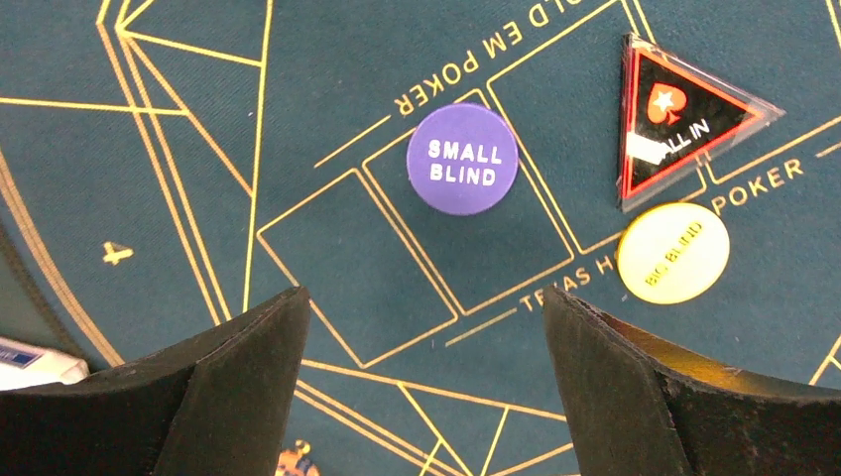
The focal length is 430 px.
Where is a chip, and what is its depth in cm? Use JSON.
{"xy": [672, 253], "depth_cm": 19.3}
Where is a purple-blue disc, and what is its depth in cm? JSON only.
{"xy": [462, 159], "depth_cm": 18.4}
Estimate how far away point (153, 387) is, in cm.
6.6
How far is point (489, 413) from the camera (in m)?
0.23
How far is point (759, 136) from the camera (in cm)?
17.7
